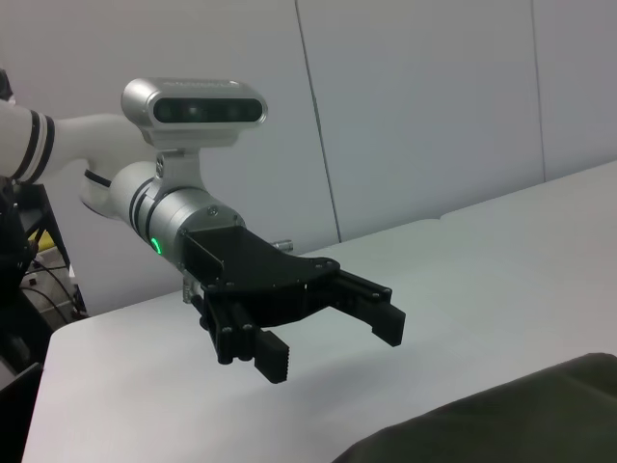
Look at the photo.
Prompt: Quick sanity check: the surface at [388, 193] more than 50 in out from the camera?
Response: nope

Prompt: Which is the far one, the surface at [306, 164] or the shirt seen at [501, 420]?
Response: the surface at [306, 164]

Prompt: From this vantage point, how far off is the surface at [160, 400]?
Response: approx. 22.8 in

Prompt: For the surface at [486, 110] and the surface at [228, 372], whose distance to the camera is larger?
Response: the surface at [486, 110]

